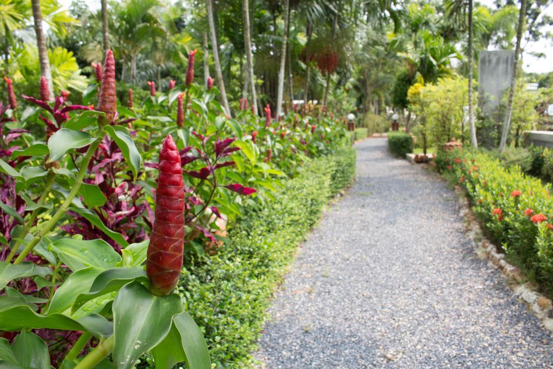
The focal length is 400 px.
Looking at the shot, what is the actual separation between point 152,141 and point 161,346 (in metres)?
2.53

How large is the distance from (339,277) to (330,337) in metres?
1.21

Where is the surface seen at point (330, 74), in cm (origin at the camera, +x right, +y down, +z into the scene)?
(183, -373, 1373)

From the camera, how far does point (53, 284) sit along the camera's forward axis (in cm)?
131

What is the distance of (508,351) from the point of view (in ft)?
9.59

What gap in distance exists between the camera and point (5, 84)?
330 inches

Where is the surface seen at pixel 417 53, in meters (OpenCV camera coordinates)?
(6.62, -6.18, 18.98)

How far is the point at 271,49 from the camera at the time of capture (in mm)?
12188

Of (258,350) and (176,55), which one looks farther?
(176,55)

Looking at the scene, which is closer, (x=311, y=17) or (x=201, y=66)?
(x=311, y=17)

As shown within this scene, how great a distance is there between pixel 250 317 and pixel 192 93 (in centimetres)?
177

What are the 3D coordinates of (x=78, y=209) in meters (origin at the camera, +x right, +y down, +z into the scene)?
(-0.58, 0.07, 1.17)

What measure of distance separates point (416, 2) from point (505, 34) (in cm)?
1199

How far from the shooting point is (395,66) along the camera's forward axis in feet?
103

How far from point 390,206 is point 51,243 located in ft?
22.9

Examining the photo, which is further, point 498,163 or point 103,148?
point 498,163

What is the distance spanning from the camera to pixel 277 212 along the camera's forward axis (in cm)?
434

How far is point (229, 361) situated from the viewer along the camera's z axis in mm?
2424

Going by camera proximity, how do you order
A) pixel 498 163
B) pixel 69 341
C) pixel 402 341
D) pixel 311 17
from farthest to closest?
pixel 311 17 → pixel 498 163 → pixel 402 341 → pixel 69 341

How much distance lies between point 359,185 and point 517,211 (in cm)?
546

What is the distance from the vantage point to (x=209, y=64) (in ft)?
63.8

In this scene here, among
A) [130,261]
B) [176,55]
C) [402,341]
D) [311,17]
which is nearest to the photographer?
[130,261]

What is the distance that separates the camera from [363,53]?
966 inches
